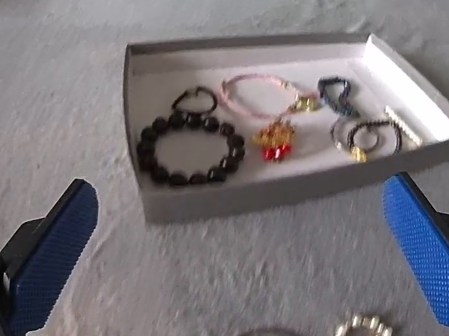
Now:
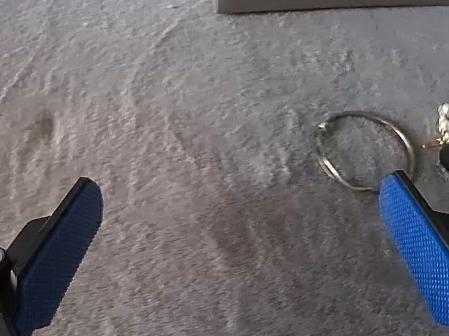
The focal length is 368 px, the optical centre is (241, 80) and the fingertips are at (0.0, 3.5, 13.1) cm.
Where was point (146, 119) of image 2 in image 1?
[85, 334]
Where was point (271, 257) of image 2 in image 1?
out of view
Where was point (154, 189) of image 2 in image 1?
out of view
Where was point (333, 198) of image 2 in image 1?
out of view
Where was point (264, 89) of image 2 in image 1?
[182, 309]
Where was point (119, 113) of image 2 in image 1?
[63, 327]
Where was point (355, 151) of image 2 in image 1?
out of view
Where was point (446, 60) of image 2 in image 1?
[364, 257]
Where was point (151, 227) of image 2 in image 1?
out of view
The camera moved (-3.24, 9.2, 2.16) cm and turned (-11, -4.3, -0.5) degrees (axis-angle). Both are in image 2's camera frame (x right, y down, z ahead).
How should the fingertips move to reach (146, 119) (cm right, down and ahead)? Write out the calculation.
In image 1: (85, 334)
Lens distortion: too large to triangulate
Depth ≈ 16.6 cm
Right of the camera = (x - centre x) × depth / focal length = (146 - 241) × 16.6 / 368 = -4.3 cm
Down from the camera = (y - centre y) × depth / focal length = (119 - 80) × 16.6 / 368 = 1.8 cm
Offset = (right, down, depth) - fingertips = (-4.3, 1.8, 16.6) - (0.0, 3.5, 13.1) = (-4.3, -1.7, 3.5) cm
Between the fingers? no
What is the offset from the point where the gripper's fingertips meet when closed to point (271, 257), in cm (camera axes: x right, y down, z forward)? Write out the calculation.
In image 1: out of view, so can't triangulate
Depth ≈ 12.3 cm
Right of the camera ≈ 1.1 cm
Down from the camera ≈ 6.5 cm
Offset = (right, down, depth) - fingertips = (1.1, 6.5, 12.3) - (0.0, 3.5, 13.1) = (1.1, 3.0, -0.8) cm
Between the fingers? no
